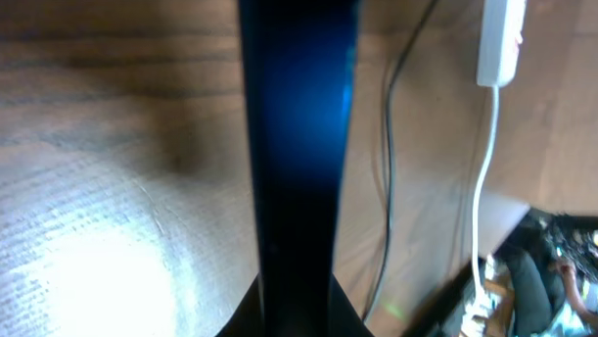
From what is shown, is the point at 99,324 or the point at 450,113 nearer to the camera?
the point at 99,324

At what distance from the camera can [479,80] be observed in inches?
15.02

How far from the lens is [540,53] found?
1.732 ft

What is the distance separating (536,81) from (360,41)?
49.2 centimetres

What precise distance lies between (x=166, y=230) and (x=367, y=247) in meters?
0.206

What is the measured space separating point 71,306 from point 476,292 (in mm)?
565

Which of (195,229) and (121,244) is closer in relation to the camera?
(121,244)

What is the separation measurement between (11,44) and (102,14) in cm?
3.4

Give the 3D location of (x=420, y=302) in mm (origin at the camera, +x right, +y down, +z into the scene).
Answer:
(173, 191, 453)

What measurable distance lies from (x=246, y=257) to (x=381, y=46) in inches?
7.48

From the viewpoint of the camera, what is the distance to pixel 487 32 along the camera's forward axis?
0.350 m

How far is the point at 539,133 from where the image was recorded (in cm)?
66.1

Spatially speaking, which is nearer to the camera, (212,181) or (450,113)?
(212,181)

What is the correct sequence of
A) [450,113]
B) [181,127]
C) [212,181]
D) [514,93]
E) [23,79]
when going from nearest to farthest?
[23,79], [181,127], [212,181], [450,113], [514,93]

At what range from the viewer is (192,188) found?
17.6 centimetres

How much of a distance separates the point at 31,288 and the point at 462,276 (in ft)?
1.896

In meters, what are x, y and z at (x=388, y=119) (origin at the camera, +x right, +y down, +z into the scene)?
(0.079, -0.044, 0.283)

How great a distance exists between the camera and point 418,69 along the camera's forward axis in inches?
11.64

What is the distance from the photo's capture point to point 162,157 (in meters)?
0.161

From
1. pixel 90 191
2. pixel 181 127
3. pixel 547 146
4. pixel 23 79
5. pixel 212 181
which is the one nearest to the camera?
pixel 23 79

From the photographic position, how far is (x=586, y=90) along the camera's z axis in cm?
66.0

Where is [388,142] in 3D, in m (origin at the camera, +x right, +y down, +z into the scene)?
(0.082, -0.024, 0.293)

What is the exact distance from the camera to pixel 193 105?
16.5cm
